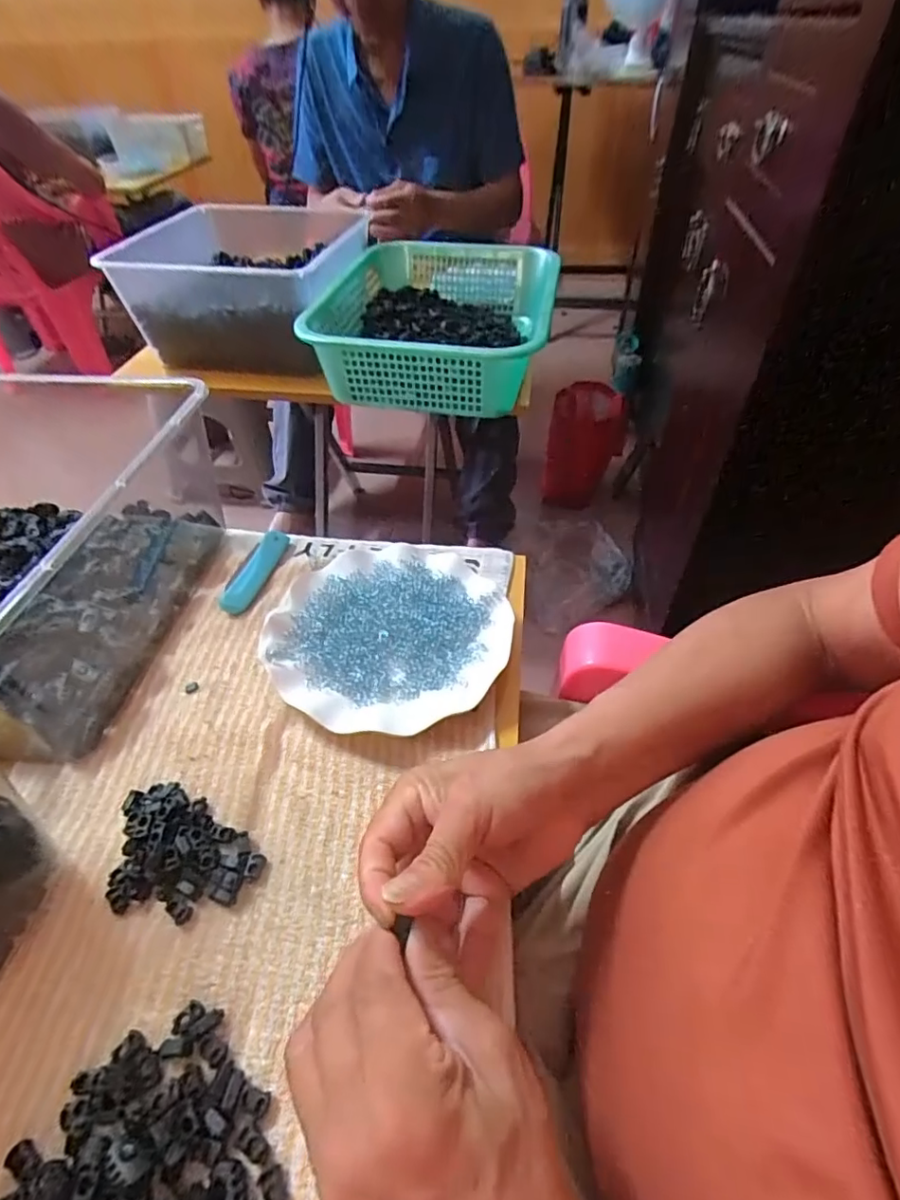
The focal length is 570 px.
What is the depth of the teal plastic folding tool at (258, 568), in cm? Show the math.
Opposite edges: (286, 534), (226, 613)
Actual span across the view ≈ 8.9 cm
Span in the image = sqrt((286 - 226)^2 + (613 - 534)^2) = 99 px
Depth = focal length * actual span / span in the image = 570 * 8.9 / 99 = 51.2 cm
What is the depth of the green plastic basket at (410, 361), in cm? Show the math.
Opposite edges: (293, 323), (549, 338)
Actual span across the view ≈ 36.1 cm
Span in the image = sqrt((549 - 293)^2 + (338 - 323)^2) = 256 px
Depth = focal length * actual span / span in the image = 570 * 36.1 / 256 = 80.4 cm
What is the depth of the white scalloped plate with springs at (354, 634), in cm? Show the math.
Opposite edges: (258, 640), (511, 640)
Actual span across the view ≈ 19.9 cm
Span in the image = 511 - 258 = 253 px
Depth = focal length * actual span / span in the image = 570 * 19.9 / 253 = 44.8 cm
